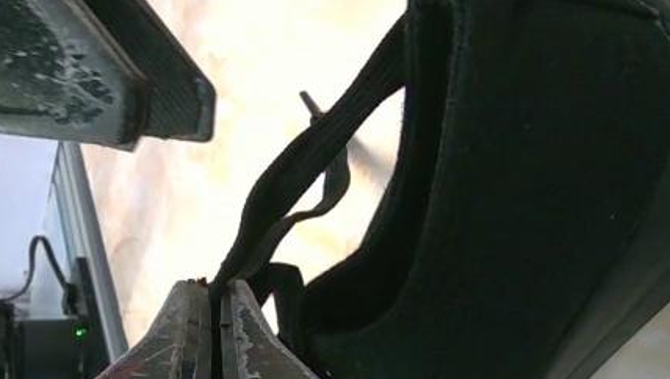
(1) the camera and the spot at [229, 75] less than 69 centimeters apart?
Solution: yep
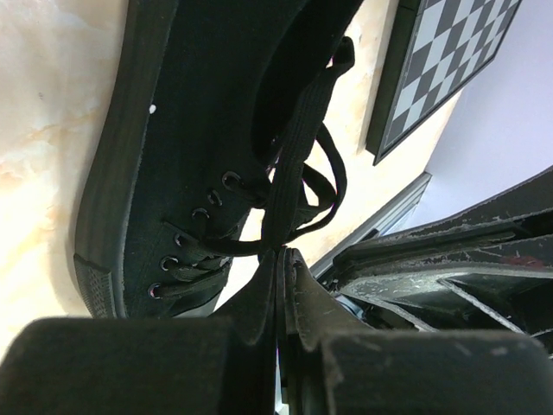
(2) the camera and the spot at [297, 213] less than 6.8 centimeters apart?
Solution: nope
